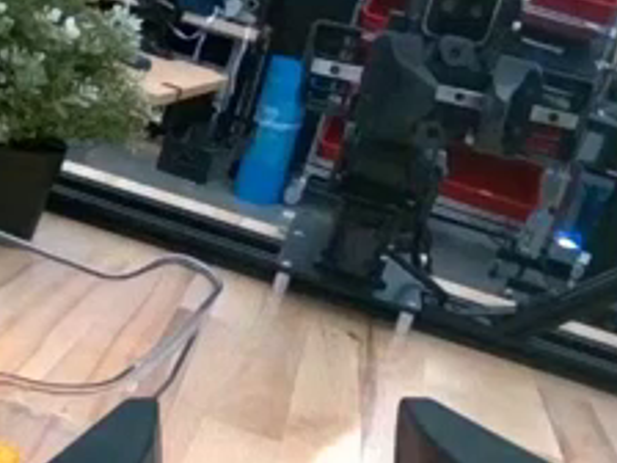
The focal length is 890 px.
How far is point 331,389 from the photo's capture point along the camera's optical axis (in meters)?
0.596

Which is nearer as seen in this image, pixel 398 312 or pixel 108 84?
pixel 108 84

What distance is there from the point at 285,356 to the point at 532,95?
0.234m

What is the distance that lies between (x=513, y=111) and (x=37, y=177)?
0.343 m

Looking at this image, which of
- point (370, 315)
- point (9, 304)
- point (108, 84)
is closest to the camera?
point (9, 304)

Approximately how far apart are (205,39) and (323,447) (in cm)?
314.1

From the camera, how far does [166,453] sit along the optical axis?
0.455m

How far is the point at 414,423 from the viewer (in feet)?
0.321

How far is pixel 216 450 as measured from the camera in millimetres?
475

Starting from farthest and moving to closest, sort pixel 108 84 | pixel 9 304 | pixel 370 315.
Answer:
pixel 370 315 > pixel 108 84 > pixel 9 304

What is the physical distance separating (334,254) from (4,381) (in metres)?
0.360

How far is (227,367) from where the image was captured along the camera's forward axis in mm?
578

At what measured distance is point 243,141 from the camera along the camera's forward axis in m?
3.520

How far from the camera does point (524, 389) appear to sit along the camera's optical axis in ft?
2.312

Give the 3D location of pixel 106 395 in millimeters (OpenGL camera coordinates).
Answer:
(-112, -90, -475)

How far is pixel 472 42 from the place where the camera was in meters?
0.600

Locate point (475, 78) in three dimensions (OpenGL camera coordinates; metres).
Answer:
(0.103, 0.096, -0.590)

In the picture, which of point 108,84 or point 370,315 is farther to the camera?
point 370,315

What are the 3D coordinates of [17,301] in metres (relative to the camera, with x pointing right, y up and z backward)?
(-0.190, -0.046, -0.564)

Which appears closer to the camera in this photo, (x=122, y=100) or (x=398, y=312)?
(x=122, y=100)

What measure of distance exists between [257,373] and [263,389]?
0.021 m

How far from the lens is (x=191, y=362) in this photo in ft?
1.872

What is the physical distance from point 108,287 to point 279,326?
13.2cm
